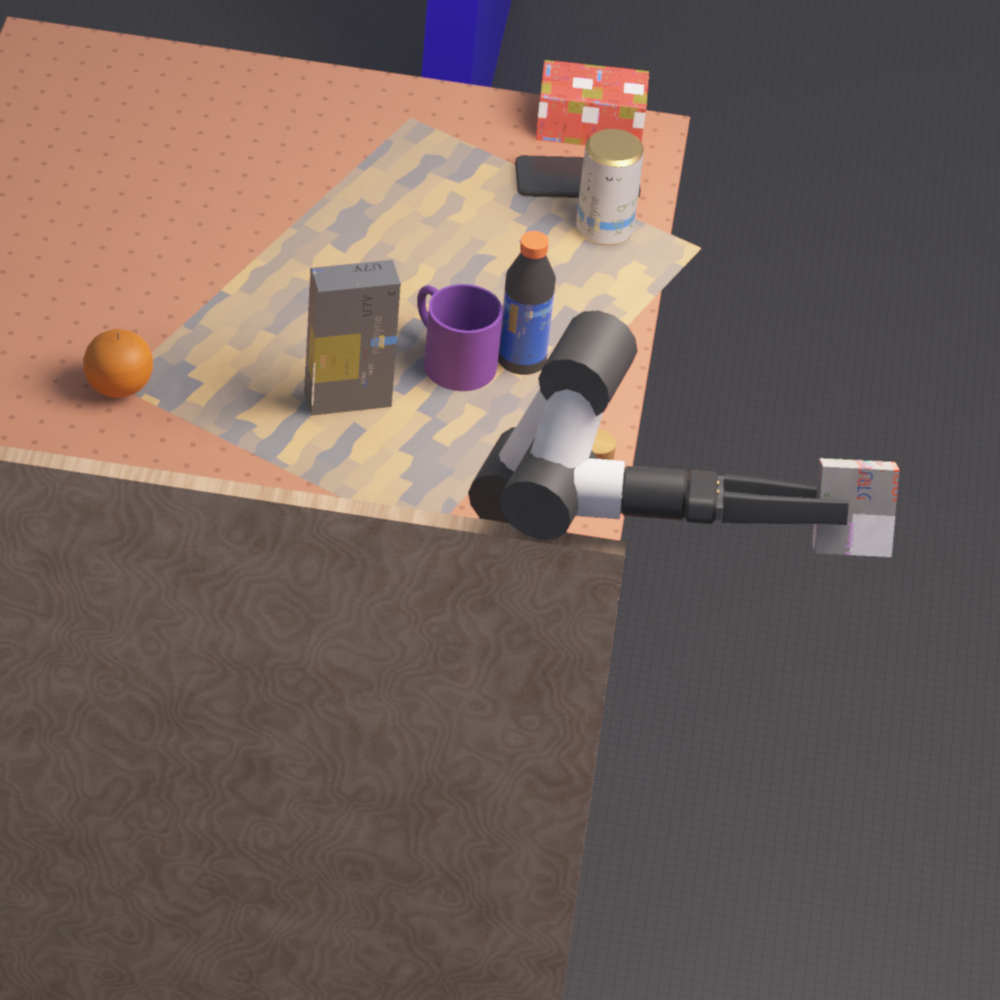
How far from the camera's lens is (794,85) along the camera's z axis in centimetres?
549.9

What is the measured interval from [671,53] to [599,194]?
5.370 ft

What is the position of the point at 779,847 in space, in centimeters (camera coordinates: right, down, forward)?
(34.8, 43.2, 437.0)

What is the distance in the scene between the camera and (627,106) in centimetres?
408.3

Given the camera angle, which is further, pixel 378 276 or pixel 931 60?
pixel 931 60

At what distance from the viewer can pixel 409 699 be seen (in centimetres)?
359.0

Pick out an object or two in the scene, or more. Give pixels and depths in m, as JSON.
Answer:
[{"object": "box", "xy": [590, 101], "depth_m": 4.083}]

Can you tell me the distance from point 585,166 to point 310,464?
50.8 centimetres

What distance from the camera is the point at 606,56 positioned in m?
5.52

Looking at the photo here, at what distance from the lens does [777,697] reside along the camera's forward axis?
4553 millimetres

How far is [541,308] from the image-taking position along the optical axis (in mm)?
3767

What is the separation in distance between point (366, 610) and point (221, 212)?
26.53 inches

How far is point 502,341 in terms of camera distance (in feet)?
12.52

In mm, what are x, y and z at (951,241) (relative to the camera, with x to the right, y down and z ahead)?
(675, -386, 5251)

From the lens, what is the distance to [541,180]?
4061mm

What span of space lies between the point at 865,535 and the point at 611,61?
2.25m

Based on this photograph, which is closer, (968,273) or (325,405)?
(325,405)

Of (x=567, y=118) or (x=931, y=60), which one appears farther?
(x=931, y=60)
